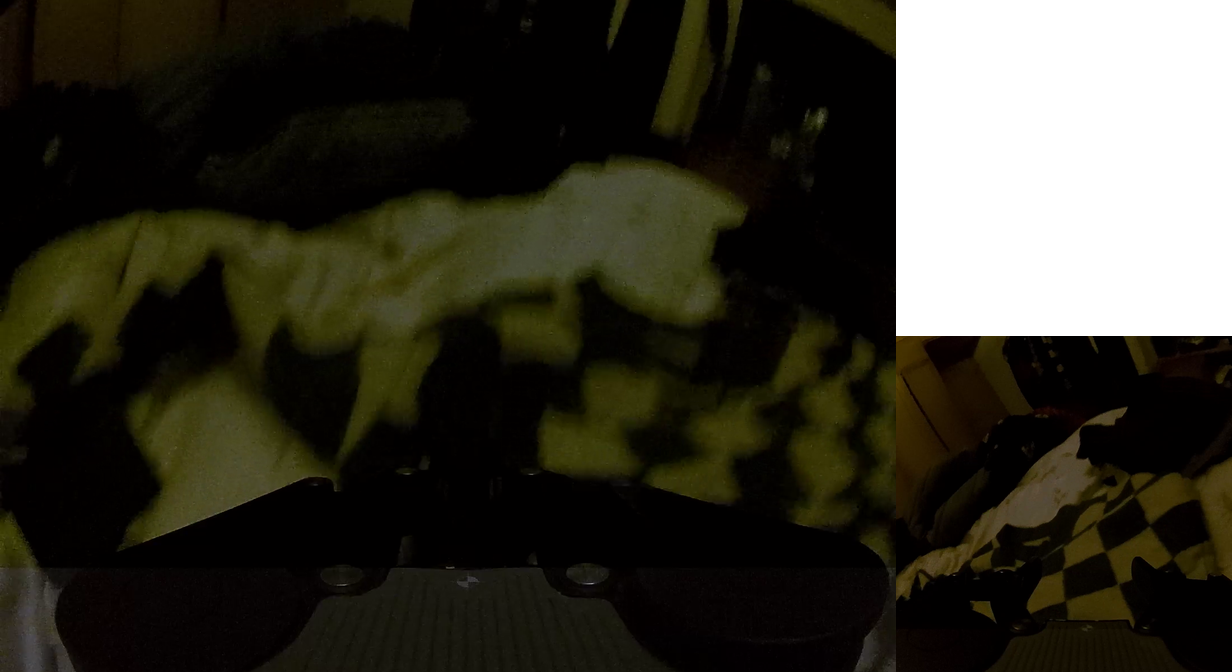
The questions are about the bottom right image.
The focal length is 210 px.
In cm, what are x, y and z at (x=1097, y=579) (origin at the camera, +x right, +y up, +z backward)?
(3.0, -6.9, -18.6)

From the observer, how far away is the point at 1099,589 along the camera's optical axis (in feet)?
0.580

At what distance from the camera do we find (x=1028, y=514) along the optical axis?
15.21 inches

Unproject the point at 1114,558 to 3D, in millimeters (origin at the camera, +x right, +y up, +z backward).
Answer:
(46, -50, -189)

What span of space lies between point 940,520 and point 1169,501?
54.3cm

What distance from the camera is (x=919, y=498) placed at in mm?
550

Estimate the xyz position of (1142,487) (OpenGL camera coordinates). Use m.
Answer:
(0.081, 0.017, -0.211)

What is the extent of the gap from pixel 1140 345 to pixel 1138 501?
135.1 cm

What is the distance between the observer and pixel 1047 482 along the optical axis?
0.423m

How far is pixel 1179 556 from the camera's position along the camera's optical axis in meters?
0.153

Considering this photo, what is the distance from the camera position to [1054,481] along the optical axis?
0.417 metres

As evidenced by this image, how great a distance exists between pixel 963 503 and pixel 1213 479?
1.739 ft

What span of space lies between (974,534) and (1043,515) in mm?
236

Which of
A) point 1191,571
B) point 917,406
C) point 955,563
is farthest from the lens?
point 917,406

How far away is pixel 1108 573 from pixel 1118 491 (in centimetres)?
11.4

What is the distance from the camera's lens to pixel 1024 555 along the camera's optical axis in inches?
12.85

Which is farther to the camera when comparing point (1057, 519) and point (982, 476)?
point (982, 476)

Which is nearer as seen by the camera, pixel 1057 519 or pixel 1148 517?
pixel 1148 517

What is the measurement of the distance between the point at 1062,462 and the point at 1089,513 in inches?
8.58

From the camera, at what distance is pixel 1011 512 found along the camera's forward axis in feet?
1.353

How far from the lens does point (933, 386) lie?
142.2cm

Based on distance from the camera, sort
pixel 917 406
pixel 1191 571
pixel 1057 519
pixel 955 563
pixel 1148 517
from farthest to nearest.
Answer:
1. pixel 917 406
2. pixel 955 563
3. pixel 1057 519
4. pixel 1148 517
5. pixel 1191 571

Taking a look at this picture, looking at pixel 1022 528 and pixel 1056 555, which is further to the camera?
pixel 1022 528
